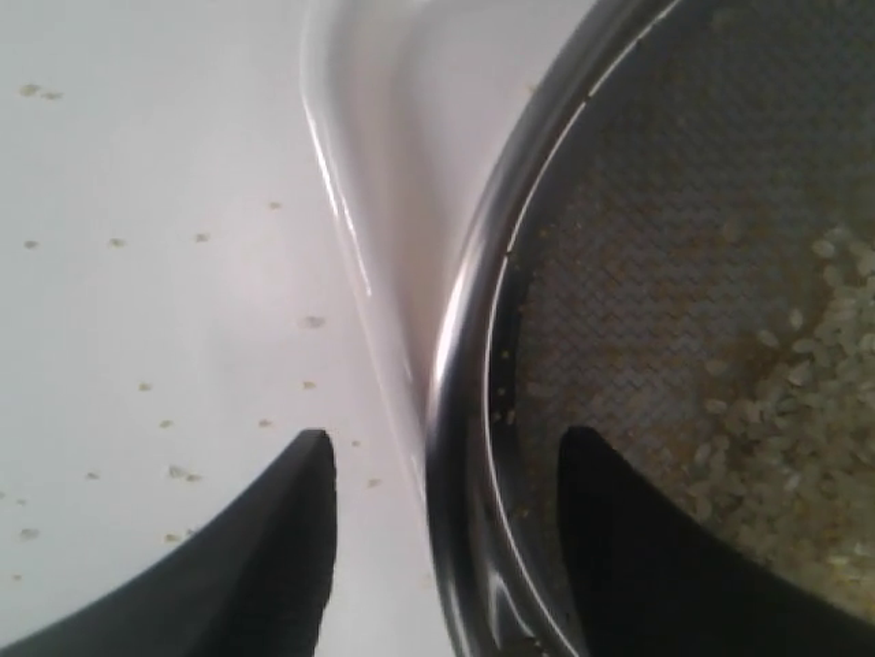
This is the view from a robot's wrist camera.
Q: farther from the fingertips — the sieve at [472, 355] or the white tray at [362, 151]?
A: The white tray.
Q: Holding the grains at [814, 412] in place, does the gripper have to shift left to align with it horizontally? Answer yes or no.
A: No.
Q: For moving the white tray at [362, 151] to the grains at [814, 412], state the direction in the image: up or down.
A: Down.
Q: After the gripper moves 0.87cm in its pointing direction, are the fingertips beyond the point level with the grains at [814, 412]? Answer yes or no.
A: No.
